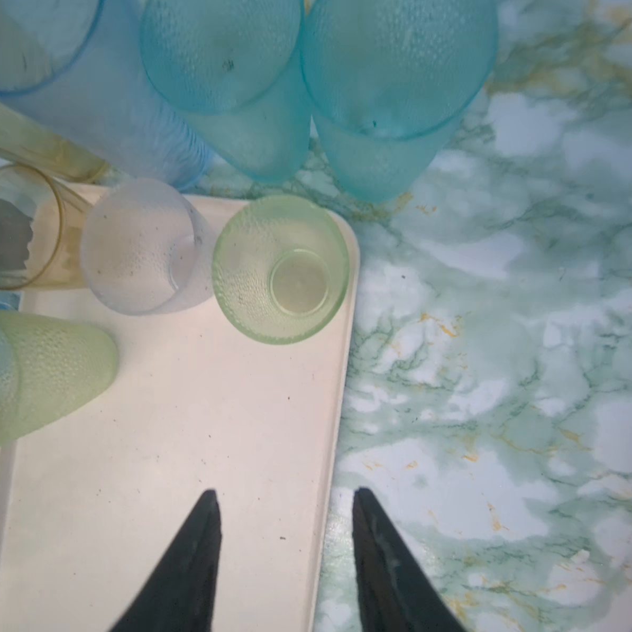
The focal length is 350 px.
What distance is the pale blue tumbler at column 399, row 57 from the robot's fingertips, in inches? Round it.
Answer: 6
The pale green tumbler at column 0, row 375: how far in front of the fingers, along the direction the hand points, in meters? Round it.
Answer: 0.09
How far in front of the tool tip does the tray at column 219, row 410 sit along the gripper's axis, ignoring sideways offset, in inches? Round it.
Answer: 6
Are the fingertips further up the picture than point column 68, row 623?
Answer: yes
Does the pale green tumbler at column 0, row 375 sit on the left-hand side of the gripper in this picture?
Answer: yes
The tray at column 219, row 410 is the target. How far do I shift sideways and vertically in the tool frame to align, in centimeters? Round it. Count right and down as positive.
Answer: [-5, 10]
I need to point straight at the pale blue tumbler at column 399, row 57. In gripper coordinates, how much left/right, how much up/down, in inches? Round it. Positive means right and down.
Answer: [2, -4]
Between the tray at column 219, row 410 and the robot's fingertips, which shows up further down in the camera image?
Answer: the robot's fingertips
